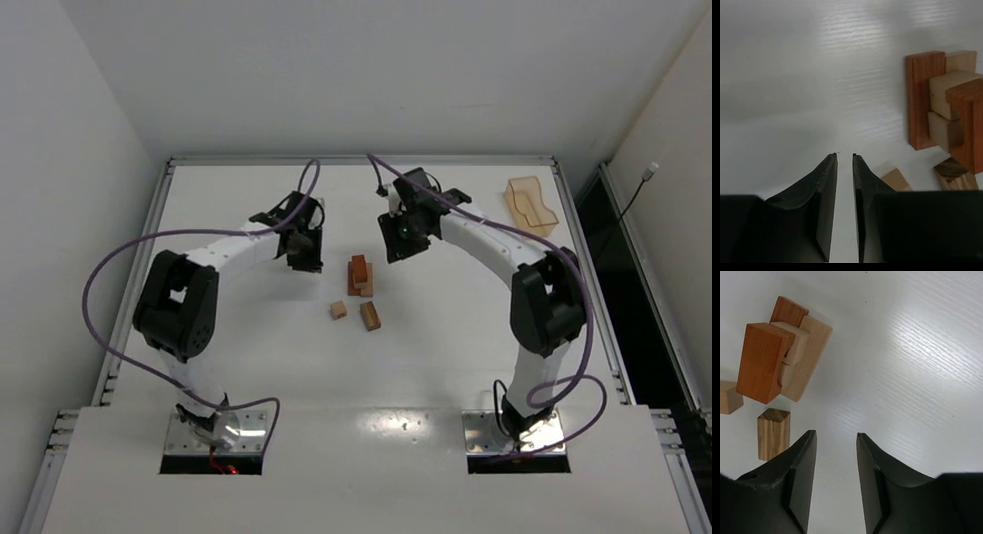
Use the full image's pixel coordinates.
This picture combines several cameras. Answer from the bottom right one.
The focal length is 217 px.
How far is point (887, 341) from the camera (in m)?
0.218
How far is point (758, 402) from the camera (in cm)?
26.9
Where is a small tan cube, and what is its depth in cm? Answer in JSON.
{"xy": [723, 397], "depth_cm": 24.1}
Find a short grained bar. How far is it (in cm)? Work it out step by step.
Pixel: (773, 432)
Opposite edges: (757, 434), (789, 434)
Apparent span = 789 - 757 = 32 px
Real span ~ 3.9 cm
Distance from the camera = focal length * real span / apparent span = 217 * 3.9 / 32 = 26.4 cm
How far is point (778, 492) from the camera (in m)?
0.059
